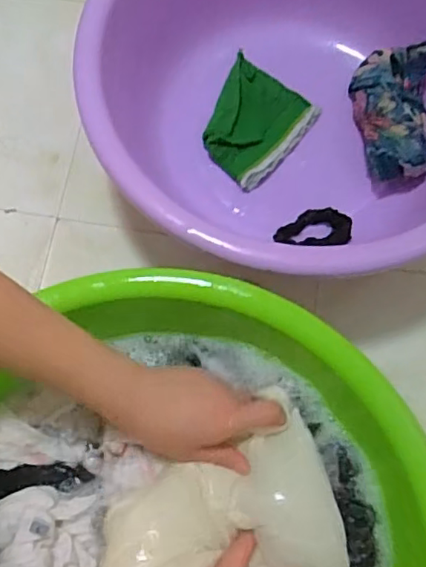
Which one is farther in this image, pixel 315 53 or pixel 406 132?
pixel 315 53

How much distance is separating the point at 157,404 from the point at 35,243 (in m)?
0.308

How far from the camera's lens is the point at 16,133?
27.46 inches

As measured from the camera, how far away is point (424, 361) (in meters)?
0.610

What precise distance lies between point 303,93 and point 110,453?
468 mm

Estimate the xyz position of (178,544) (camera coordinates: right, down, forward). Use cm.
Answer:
(-2.7, 20.4, 46.0)

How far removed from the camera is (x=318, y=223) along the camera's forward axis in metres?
0.647

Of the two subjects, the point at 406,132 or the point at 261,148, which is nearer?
the point at 406,132

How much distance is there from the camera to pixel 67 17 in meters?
0.742

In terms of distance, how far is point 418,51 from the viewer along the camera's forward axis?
62.1cm

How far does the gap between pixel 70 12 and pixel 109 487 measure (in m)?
0.580

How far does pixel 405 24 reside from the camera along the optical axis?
65.4 centimetres

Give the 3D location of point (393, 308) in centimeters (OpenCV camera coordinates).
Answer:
(18.8, 2.6, 61.8)

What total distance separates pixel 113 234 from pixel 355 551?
0.401 m

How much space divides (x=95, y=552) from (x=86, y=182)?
0.384 meters

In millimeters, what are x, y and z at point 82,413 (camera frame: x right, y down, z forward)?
(-117, 116, 522)

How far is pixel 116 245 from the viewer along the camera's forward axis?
0.666m

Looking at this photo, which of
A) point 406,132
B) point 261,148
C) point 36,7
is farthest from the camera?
point 36,7

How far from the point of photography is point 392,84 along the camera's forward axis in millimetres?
622

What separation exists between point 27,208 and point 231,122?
25.3 centimetres

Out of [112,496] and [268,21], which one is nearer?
[112,496]

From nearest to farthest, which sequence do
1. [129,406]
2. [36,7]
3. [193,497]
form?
[129,406]
[193,497]
[36,7]

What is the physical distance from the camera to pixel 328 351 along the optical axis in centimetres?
46.6
